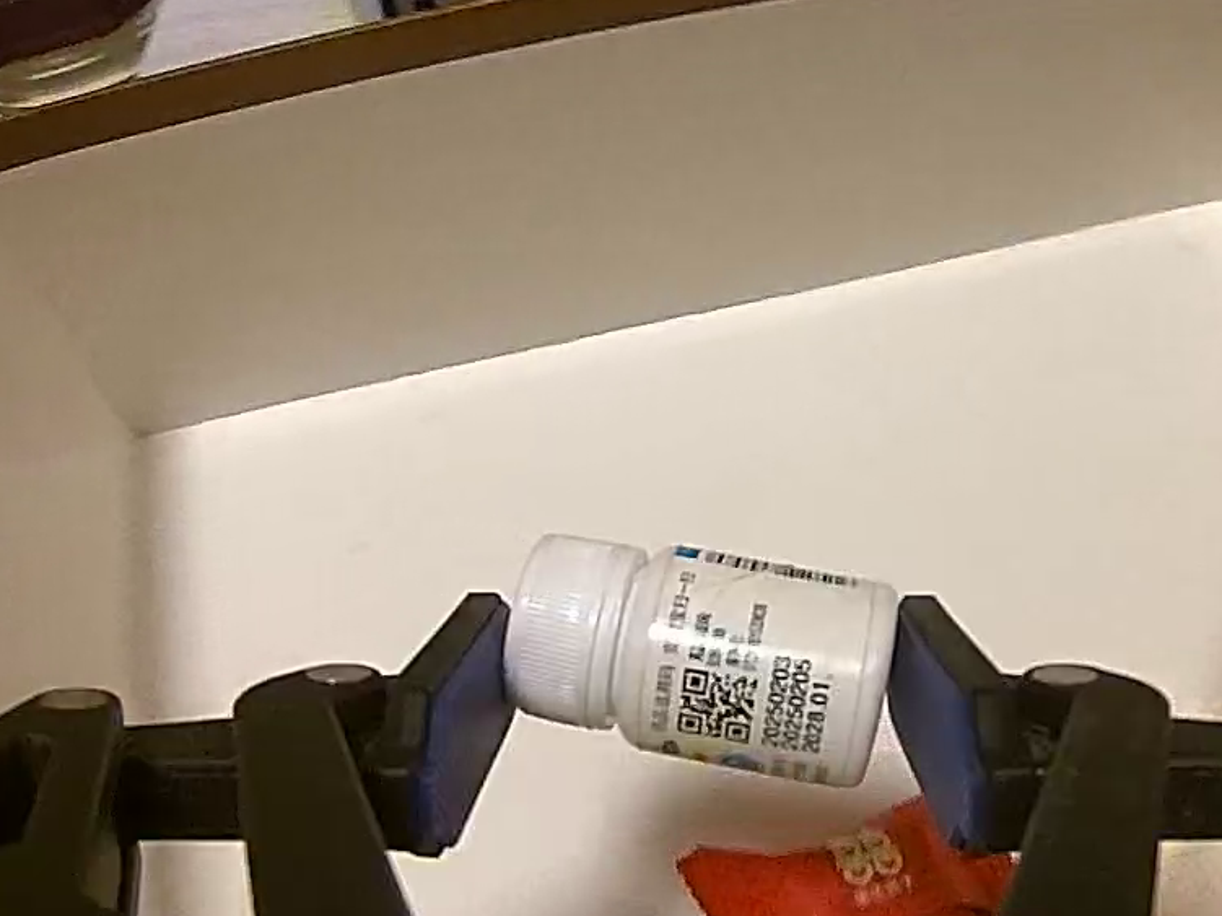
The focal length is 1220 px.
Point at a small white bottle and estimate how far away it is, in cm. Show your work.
Pixel: (713, 656)
Endpoints: (509, 618), (885, 689)
Size in the image = sqrt((885 - 509)^2 + (689 - 618)^2) = 383 px
Actual size ≈ 4.5 cm
Depth = focal length * actual size / size in the image = 1220 * 4.5 / 383 = 14.3 cm
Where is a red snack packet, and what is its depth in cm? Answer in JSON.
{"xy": [866, 890], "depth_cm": 22.1}
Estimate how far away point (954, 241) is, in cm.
33.4
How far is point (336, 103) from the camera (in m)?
0.238
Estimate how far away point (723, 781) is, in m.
0.256
